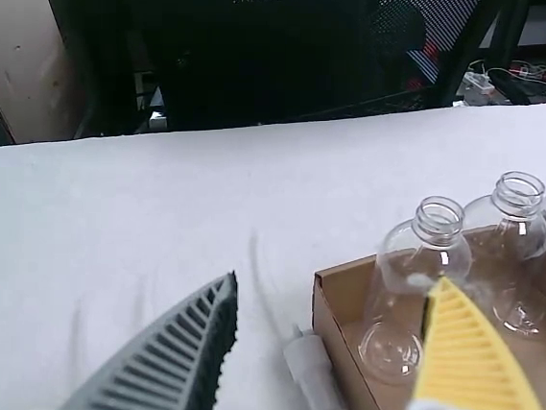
Relative to the camera, the point at 37,168 is deeper than the point at 154,272 by 9.9 centimeters.
The straight-line distance between the point at 425,146 and the point at 412,166 is 3.7 centimeters.
Along the camera's viewing axis, the point at 412,166 is 39.9 centimeters out.
Between the point at 132,278 and the point at 95,170, the lens is nearest to the point at 132,278.
From the lens, the point at 290,140 is about 44.0 centimeters away.
